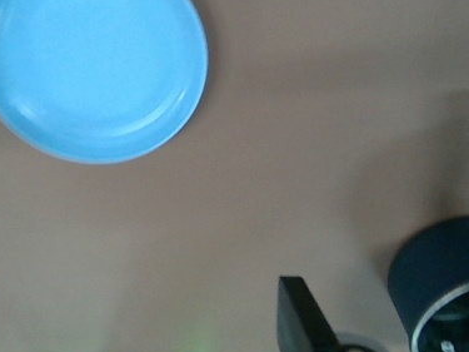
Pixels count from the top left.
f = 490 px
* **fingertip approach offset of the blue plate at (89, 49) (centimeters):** 27.0
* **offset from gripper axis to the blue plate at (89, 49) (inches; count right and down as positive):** (-2.3, -3.3)
